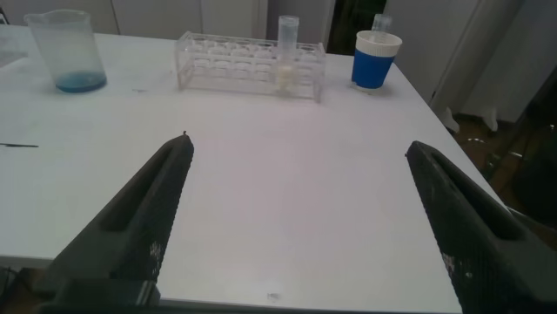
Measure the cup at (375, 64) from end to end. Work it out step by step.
Physical size ≈ 9.3 cm
Endpoints: (373, 88), (380, 33)
Size in the image = √((380 − 373)² + (88 − 33)²) = 55 px
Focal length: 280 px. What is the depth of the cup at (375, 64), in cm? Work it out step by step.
Depth = focal length × physical size ÷ size in the image = 280 × 9.3 ÷ 55 = 47.3 cm
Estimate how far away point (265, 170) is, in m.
0.34
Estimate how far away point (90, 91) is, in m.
0.45
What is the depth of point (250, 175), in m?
0.33
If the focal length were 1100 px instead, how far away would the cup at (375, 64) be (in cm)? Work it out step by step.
Depth = focal length × physical size ÷ size in the image = 1100 × 9.3 ÷ 55 = 186.0 cm
